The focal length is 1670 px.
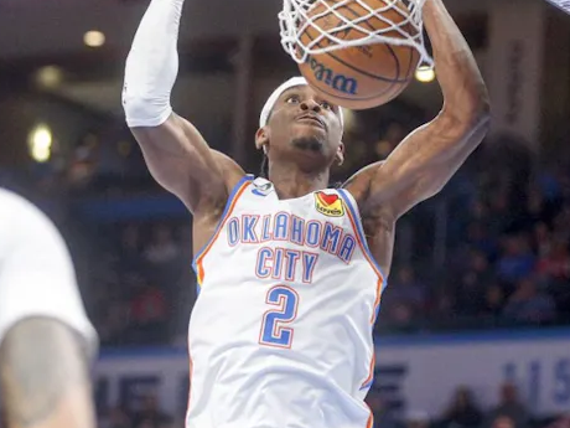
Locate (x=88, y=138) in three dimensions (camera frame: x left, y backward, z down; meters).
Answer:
(2.69, -22.83, -1.04)

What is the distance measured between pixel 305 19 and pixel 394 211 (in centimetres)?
71

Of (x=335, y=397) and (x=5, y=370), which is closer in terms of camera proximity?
(x=5, y=370)

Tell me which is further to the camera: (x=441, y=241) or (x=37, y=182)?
(x=37, y=182)

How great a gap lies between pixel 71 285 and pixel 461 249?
15.0 meters

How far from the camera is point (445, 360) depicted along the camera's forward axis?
1559 centimetres

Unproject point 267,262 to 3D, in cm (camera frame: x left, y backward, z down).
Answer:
(6, -540, 16)

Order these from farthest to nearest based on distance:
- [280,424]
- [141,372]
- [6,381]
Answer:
[141,372] → [280,424] → [6,381]

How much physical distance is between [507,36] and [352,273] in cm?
1469

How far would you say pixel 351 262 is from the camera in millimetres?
5451

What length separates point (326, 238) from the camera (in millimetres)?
5453

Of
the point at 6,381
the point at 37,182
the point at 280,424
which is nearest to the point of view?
the point at 6,381

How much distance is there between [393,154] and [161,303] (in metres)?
13.1

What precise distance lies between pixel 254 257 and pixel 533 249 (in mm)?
11794

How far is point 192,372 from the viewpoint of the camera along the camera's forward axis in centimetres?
548

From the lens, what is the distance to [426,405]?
15544 millimetres

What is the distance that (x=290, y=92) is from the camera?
5815mm

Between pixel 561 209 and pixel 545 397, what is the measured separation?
2799 mm

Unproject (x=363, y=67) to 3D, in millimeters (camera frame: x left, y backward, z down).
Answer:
(-256, -5475, -476)

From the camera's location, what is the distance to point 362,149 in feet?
64.4

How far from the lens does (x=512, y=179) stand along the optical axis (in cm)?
1797

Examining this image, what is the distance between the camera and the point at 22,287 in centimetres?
249

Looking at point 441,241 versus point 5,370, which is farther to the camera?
point 441,241
